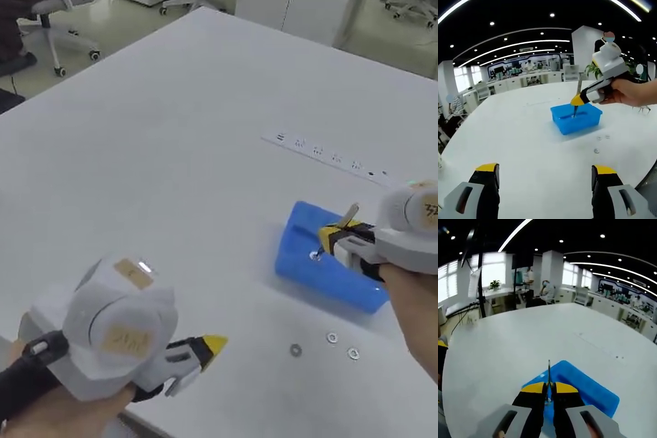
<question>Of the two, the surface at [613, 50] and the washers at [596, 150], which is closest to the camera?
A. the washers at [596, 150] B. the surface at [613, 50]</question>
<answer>B.</answer>
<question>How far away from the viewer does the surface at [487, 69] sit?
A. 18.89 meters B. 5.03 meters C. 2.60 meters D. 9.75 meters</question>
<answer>B.</answer>
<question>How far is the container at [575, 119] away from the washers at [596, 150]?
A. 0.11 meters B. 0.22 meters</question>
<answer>A.</answer>
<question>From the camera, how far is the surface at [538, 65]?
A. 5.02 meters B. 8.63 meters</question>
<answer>A.</answer>
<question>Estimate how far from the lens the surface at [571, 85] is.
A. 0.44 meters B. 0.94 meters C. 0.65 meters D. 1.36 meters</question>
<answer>B.</answer>
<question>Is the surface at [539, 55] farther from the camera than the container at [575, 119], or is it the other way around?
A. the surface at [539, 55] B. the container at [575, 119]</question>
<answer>A.</answer>
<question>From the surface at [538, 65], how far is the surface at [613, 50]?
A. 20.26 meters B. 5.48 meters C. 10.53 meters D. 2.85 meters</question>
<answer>B.</answer>
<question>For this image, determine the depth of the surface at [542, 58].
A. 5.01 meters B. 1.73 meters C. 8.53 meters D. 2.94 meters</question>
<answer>A.</answer>
